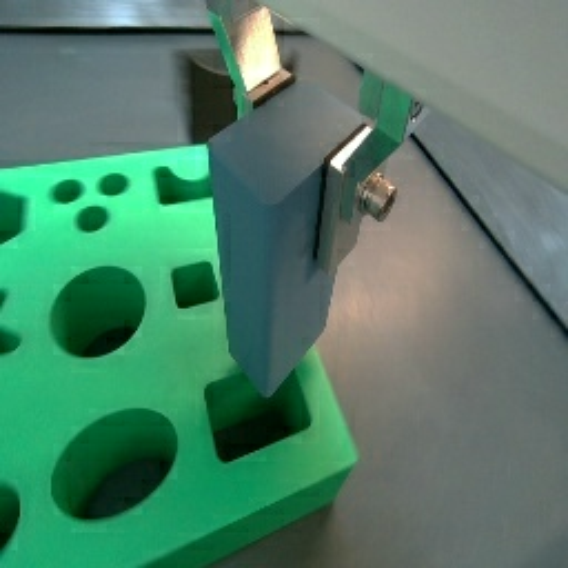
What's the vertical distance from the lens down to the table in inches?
Roughly 8.7 inches
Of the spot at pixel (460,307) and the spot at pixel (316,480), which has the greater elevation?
The spot at pixel (316,480)
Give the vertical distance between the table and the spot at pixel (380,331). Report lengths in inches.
Roughly 0.0 inches
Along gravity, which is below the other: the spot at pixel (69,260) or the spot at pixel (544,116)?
The spot at pixel (69,260)
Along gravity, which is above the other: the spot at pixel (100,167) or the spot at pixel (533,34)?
The spot at pixel (533,34)
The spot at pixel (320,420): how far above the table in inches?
Roughly 1.9 inches
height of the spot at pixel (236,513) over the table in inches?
Roughly 1.9 inches
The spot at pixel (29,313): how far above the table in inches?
Roughly 1.9 inches
